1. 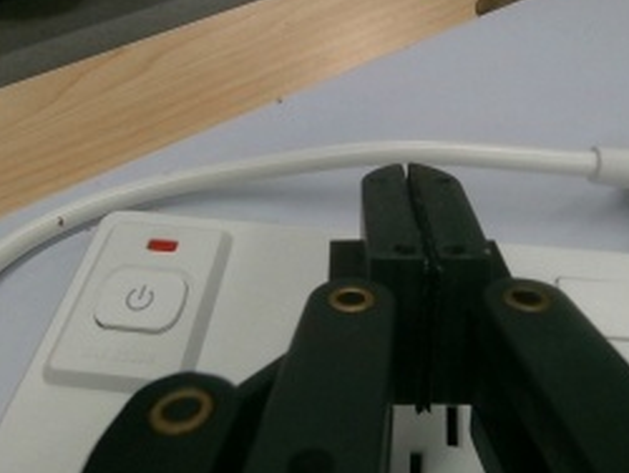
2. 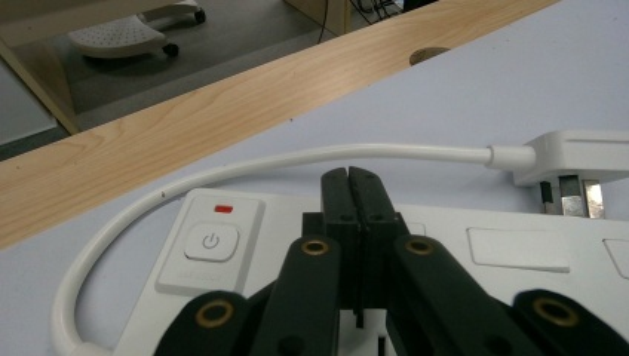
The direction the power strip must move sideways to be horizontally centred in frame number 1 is right.
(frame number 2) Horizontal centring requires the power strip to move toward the left.
